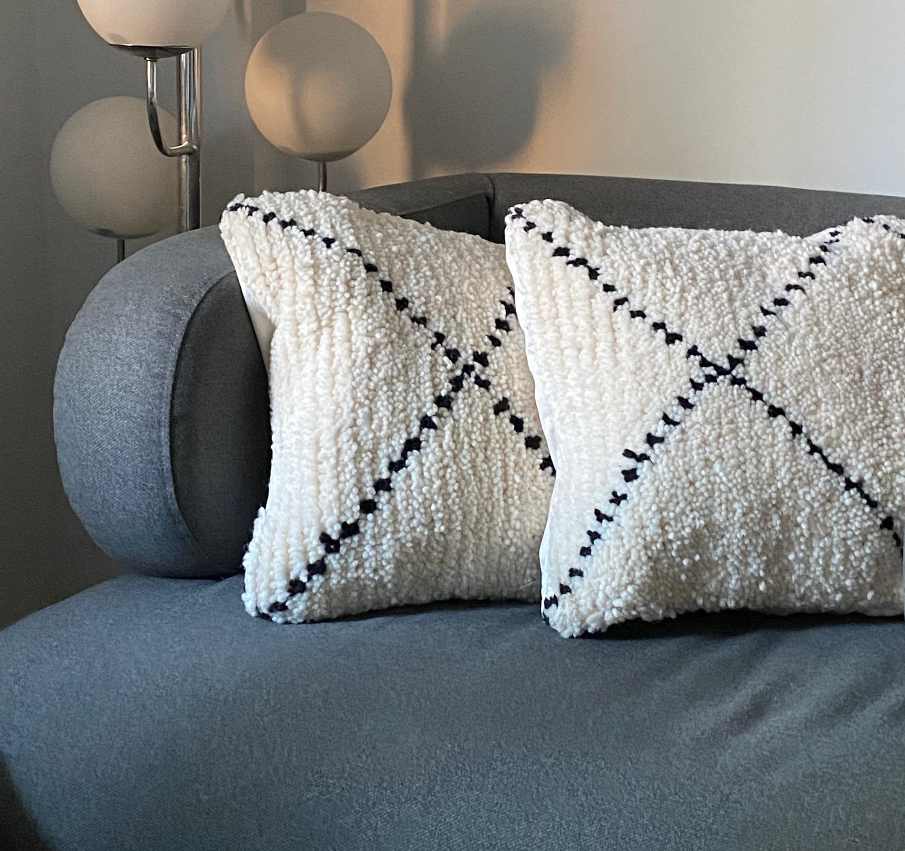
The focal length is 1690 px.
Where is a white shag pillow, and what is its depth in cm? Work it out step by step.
Location: (387, 413)
Opposite edges: (347, 199), (423, 601)
Span in pixels = √((423 − 347)² + (601 − 199)²) = 409 px
Actual span ≈ 45.0 cm
Distance from the camera = focal length × actual span / span in pixels = 1690 × 45.0 / 409 = 185.9 cm
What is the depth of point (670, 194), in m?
2.321
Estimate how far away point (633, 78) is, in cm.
269.2
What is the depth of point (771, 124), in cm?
260.9
